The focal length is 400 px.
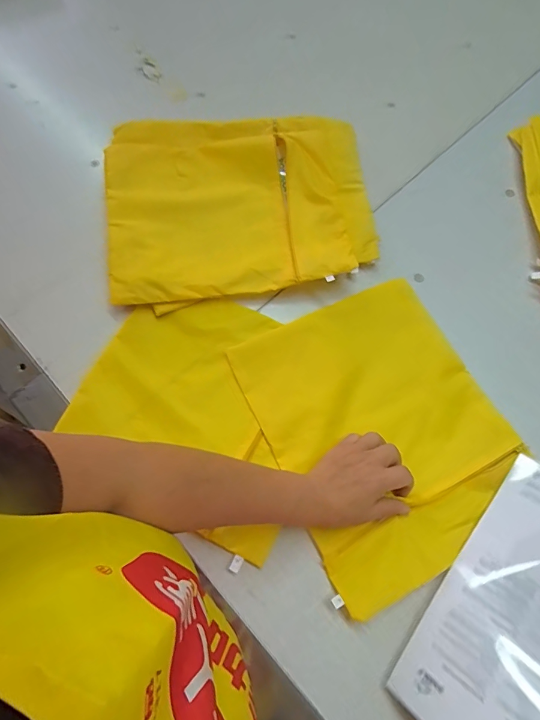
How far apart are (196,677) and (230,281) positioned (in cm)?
42.3

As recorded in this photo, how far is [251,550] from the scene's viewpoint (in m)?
0.428

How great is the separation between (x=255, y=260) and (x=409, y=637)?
471mm

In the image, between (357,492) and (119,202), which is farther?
(119,202)

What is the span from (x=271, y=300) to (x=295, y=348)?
0.079 metres

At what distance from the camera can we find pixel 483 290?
56.1 cm

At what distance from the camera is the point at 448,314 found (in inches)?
21.35

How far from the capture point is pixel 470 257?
0.575m

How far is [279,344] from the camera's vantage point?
1.669 feet

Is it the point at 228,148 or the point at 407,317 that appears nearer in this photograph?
the point at 407,317

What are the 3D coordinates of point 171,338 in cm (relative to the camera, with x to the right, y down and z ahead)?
(-12.8, -2.8, 51.7)

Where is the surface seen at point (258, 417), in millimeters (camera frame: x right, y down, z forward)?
(-13, 69, 482)

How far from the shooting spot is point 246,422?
1.578 feet

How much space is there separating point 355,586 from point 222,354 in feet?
0.981

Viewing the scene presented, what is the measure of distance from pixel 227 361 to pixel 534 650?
1.362 feet

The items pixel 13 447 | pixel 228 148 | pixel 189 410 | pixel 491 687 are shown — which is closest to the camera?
pixel 13 447

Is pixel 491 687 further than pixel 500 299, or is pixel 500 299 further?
pixel 500 299

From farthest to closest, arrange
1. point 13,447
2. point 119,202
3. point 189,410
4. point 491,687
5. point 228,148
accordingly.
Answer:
point 228,148 > point 119,202 > point 189,410 > point 491,687 > point 13,447

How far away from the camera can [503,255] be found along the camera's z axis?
57.5 centimetres

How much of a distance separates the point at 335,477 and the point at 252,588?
0.146 meters

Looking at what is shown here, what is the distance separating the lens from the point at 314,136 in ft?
1.964

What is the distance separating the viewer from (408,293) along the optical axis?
54.3 centimetres

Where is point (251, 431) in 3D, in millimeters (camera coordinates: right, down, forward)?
(-22, 86, 476)
